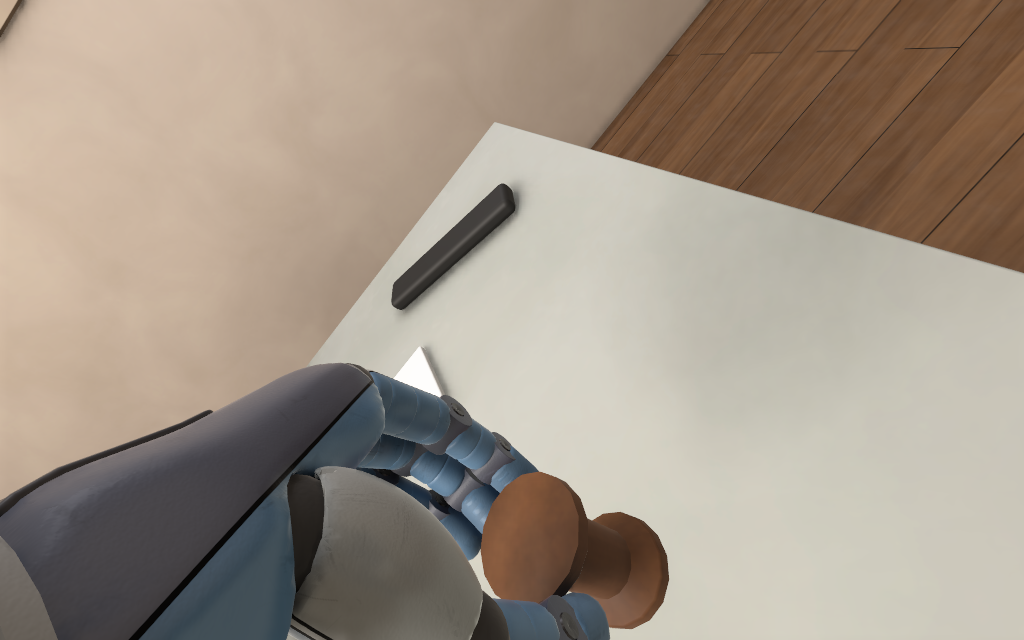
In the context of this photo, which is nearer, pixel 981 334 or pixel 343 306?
pixel 981 334

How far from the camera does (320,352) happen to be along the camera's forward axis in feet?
2.664

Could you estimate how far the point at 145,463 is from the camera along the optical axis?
6.0 cm

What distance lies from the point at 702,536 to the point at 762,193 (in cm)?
124.3

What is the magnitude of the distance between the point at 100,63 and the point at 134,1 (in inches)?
7.64

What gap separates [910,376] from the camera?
22.0 cm

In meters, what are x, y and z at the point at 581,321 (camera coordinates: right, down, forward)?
(0.057, 0.001, 0.393)

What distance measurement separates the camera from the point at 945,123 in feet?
3.339

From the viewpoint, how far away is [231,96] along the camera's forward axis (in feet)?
4.805

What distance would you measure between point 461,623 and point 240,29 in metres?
1.785

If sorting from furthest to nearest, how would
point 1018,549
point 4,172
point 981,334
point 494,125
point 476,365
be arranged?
point 4,172 > point 494,125 > point 476,365 > point 981,334 > point 1018,549

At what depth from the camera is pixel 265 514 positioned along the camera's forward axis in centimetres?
6.4

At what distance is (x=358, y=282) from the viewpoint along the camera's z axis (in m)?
1.868

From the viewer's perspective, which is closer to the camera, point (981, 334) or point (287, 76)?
point (981, 334)

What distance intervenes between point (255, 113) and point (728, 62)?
5.133ft

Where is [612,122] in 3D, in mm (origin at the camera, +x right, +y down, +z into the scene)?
(413, -812, 1968)

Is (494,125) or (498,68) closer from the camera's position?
(494,125)

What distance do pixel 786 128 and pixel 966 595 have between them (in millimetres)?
1425

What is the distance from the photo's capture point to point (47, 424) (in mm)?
1676

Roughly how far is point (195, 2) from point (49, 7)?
1.108ft

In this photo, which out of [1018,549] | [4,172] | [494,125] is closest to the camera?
[1018,549]

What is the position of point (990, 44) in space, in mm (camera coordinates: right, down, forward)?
(1032, -594, 1032)

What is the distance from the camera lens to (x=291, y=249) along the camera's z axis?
1.723 meters
